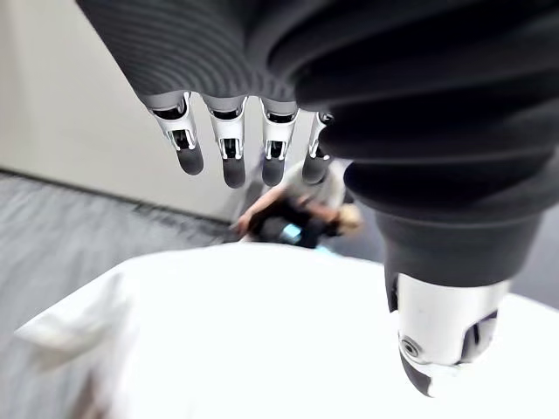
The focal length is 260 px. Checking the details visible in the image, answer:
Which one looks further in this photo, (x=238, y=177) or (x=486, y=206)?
(x=238, y=177)

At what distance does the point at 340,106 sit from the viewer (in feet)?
0.21

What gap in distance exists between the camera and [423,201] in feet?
0.20

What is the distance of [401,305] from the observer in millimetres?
114

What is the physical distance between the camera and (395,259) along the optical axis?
9.5cm

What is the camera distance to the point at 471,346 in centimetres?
11.9

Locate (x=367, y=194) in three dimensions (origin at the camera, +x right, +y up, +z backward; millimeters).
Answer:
(23, 7, -74)

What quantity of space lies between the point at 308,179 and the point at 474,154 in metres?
0.14

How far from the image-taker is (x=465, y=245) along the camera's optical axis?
71mm

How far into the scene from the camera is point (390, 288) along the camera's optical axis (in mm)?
115

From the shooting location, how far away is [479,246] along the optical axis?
0.07 metres

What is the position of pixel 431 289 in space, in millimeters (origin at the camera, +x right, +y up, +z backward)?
(50, -25, -92)

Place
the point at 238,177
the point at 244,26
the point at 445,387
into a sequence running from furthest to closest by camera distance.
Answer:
the point at 238,177 → the point at 445,387 → the point at 244,26

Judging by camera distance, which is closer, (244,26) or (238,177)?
(244,26)

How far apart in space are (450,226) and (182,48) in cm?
8.4

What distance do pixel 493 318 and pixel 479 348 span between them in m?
0.02

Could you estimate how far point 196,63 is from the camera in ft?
0.26

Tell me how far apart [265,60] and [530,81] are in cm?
5.5

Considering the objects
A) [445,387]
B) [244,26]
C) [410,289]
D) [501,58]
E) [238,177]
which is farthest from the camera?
[238,177]

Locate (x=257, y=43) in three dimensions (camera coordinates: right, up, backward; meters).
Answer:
(-0.007, 0.041, -0.062)

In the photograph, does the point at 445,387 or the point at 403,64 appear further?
the point at 445,387

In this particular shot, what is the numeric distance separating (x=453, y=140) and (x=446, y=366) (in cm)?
12.6
